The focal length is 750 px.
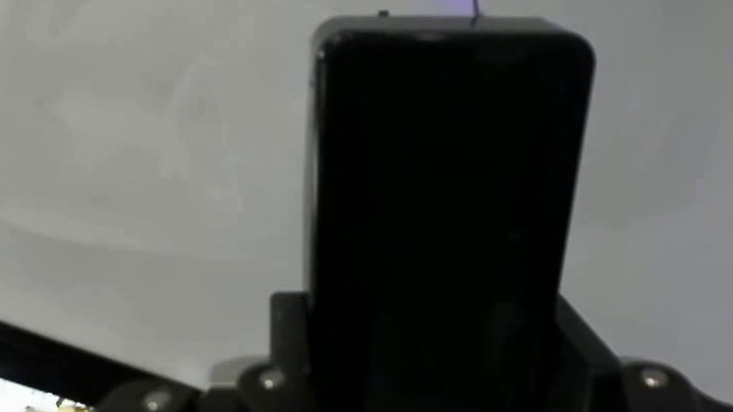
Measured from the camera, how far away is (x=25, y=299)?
0.294m

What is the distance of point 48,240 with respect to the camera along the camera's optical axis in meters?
0.291

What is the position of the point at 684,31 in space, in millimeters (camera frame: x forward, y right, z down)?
(355, 138, -76)

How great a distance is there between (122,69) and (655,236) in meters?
0.264

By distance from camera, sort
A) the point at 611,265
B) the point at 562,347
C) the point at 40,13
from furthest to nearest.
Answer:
the point at 611,265 > the point at 40,13 > the point at 562,347

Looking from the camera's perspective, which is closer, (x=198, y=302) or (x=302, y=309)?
(x=302, y=309)

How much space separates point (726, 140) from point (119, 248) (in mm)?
287

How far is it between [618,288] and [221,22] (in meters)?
0.235

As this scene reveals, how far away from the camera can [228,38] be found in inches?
11.46

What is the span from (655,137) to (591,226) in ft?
0.160

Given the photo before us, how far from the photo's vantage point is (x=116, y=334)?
0.313 metres

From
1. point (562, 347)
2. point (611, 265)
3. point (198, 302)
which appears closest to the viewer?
point (562, 347)

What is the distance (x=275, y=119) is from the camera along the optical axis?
0.308m

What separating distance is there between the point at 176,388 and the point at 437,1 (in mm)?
234

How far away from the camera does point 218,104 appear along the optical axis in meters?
0.298

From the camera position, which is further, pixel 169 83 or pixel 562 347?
pixel 169 83

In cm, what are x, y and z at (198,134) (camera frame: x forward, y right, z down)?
(29.9, -6.9, -2.9)

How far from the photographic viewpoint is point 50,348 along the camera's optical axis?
0.996 ft

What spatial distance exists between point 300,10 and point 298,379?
8.07 inches

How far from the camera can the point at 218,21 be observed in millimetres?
288

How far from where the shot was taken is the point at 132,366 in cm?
32.0

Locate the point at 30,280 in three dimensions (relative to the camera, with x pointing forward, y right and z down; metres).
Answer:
(0.293, -0.139, 0.030)

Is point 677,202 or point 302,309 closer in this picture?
point 302,309
